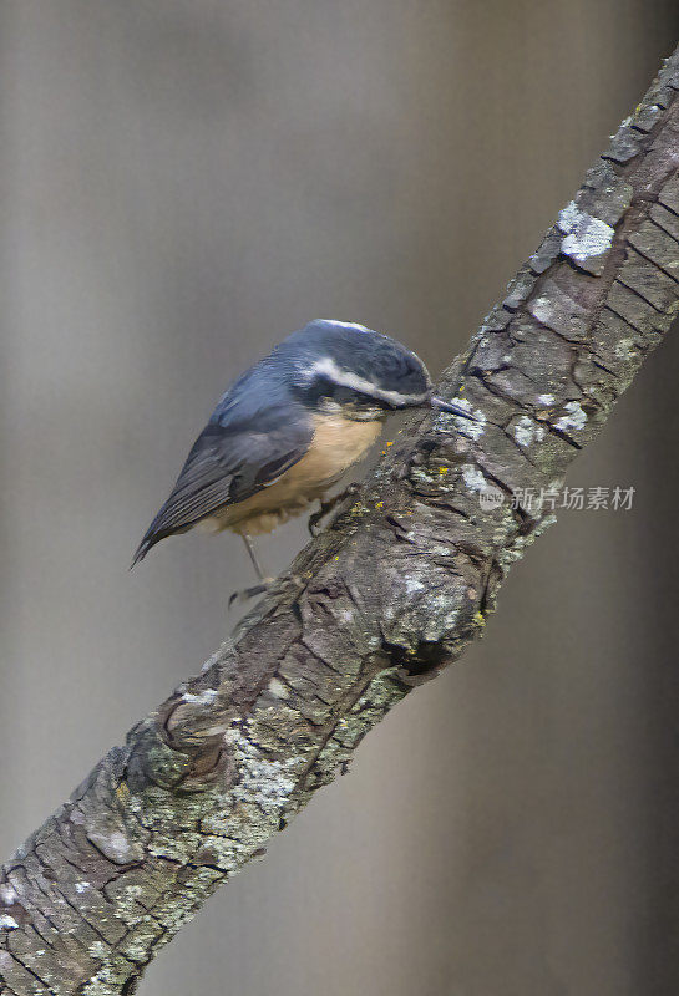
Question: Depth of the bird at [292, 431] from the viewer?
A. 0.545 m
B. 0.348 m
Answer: B

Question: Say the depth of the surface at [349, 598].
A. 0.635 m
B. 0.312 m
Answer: B

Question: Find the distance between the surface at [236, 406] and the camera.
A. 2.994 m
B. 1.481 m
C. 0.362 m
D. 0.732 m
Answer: C

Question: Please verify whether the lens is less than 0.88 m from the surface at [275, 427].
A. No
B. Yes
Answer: B

